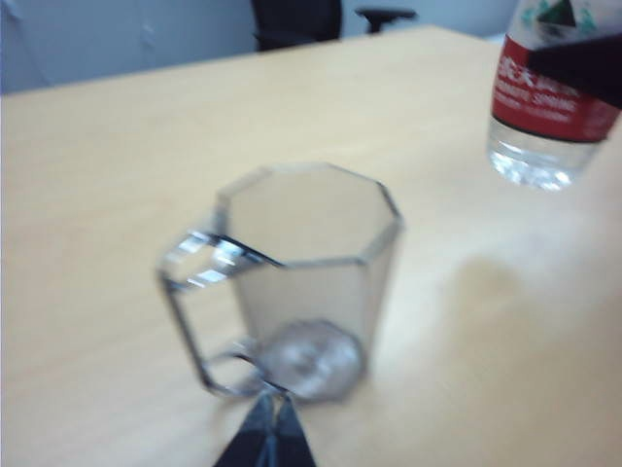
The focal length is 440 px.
- What's the fingertip-to-target distance if the target is the bottle in m? Answer in JSON.
- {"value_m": 0.257}
